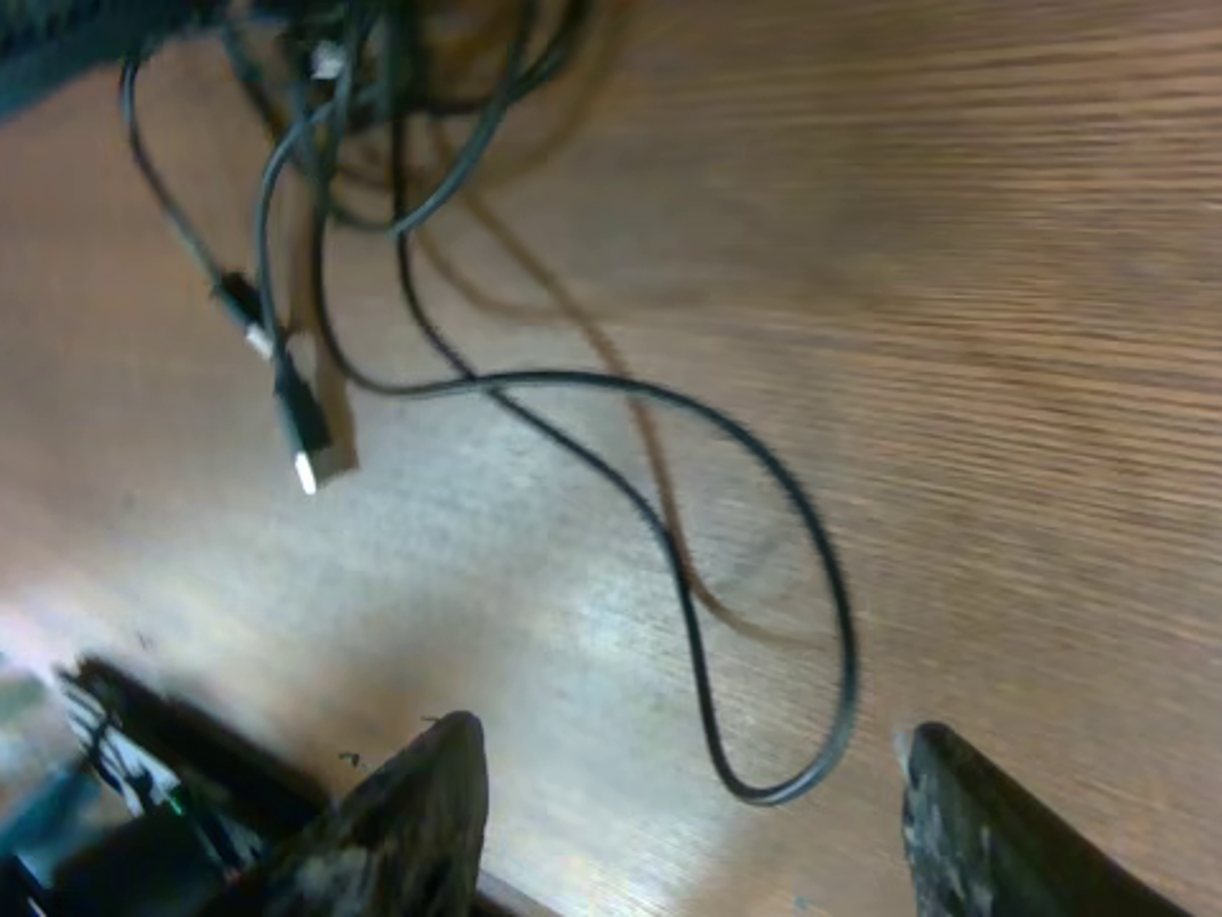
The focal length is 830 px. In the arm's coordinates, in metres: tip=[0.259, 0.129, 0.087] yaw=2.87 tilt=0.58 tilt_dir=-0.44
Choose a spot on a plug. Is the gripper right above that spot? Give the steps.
Plug: at (238, 294)
Where the gripper would land: (959, 493)
Error right in the image ≈ -0.248 m
Error up in the image ≈ 0.022 m
Image right, in the arm's axes = (cos(yaw), sin(yaw)) = (cos(2.87), sin(2.87)) = (-0.963, 0.268)
Image up, in the arm's axes = (-sin(yaw), cos(yaw)) = (-0.268, -0.963)
Move = error right × image right + error up × image up = -0.248 × (-0.963, 0.268) + 0.022 × (-0.268, -0.963) = (0.233, -0.088) m
Goal = tip + move = (0.259, 0.129) + (0.233, -0.088) = (0.492, 0.041) m
Length of the move = √(0.233² + (-0.088)²) = 0.249 m
Lined up (within 0.02 m)? 0.249 ≥ 0.02, so no
